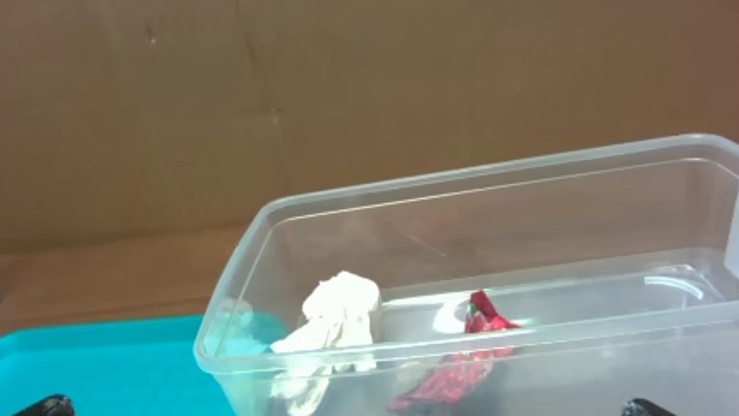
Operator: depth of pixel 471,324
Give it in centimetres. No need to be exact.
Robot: 36 cm.
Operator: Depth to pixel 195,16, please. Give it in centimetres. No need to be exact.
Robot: 57 cm.
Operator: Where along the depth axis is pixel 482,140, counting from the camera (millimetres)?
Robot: 605 mm.
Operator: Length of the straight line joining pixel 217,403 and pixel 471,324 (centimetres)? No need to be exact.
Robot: 18 cm.
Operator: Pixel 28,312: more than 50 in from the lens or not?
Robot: Nope.
